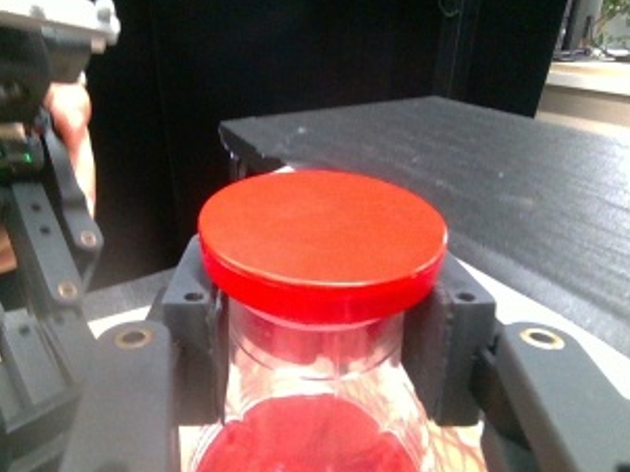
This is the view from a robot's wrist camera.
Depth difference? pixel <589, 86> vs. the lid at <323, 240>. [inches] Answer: Around 56.6 inches.
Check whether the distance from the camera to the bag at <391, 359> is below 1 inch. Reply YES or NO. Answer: I can't find the bag in this picture.
